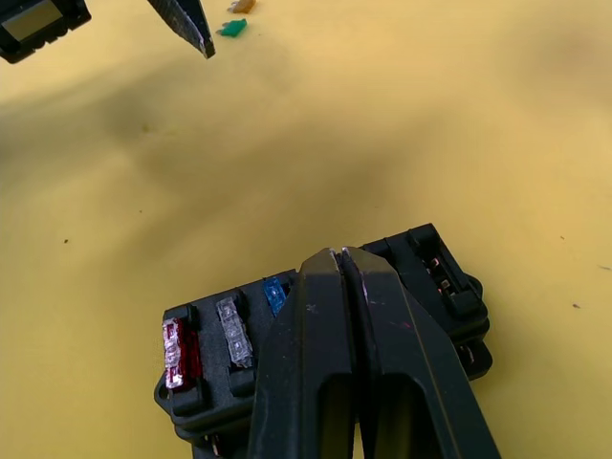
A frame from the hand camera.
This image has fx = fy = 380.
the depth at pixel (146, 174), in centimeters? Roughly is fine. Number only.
19
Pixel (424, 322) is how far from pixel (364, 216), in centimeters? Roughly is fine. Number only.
10
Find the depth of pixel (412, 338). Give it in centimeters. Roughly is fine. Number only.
6
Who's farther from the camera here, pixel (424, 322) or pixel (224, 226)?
pixel (224, 226)
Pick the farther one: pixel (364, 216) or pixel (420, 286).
pixel (364, 216)
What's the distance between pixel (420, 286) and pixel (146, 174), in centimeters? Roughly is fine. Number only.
15
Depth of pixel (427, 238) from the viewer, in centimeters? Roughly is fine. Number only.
12
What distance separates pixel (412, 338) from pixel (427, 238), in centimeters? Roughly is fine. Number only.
6
